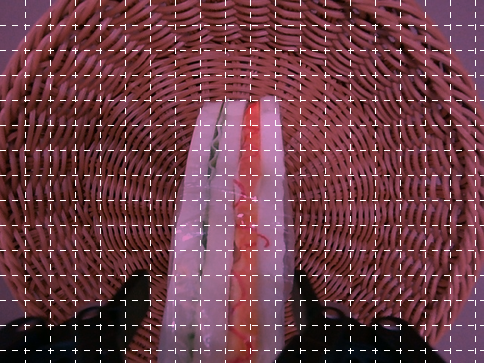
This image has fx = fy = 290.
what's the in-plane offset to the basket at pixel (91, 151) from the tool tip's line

9.5 centimeters left / 6.8 centimeters up

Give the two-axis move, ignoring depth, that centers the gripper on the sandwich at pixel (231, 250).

0.6 centimeters right / 3.1 centimeters up

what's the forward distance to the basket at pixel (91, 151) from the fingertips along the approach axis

5.6 centimeters

